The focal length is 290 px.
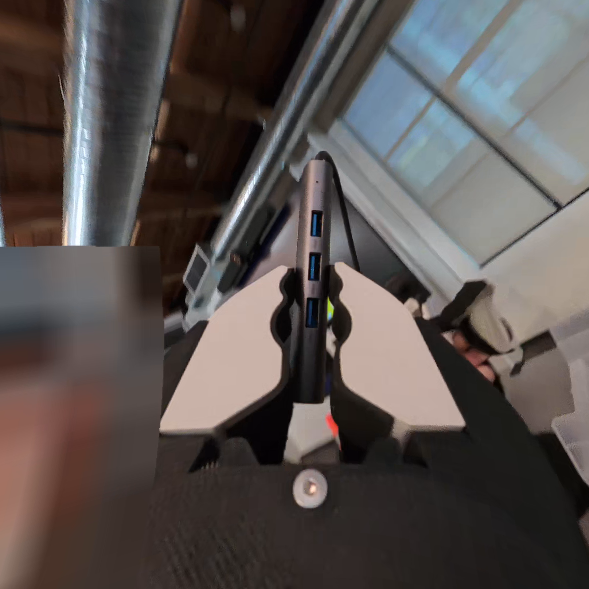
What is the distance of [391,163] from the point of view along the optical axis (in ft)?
9.16

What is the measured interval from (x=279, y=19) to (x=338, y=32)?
28.55 inches

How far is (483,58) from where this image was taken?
6.916 ft

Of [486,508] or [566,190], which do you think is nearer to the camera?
[486,508]

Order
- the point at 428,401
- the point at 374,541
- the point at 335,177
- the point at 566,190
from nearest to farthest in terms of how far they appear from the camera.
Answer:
the point at 374,541 < the point at 428,401 < the point at 335,177 < the point at 566,190

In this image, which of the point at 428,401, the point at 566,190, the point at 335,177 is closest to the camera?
the point at 428,401

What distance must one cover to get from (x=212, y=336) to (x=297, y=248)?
0.204 ft

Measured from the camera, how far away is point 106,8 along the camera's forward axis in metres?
1.32

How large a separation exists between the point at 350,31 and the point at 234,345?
110.46 inches

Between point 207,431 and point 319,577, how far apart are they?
3.4cm

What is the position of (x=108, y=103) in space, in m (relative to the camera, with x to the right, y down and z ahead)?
(-0.994, -1.037, 1.630)

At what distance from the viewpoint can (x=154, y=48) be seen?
1.52 metres

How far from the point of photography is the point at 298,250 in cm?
13.5

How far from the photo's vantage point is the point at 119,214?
2.28 m

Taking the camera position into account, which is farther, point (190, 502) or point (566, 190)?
point (566, 190)

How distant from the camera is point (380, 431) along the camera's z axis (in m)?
0.07

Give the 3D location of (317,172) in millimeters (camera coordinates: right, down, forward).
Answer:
(12, -57, 134)

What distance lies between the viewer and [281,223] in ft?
6.13

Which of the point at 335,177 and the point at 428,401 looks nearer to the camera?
the point at 428,401

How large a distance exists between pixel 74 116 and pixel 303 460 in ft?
14.04

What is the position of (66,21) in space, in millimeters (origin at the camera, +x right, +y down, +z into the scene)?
(-1053, -1277, 1404)

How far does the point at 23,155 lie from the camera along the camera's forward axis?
7.332ft

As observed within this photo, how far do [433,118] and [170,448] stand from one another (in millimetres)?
3129
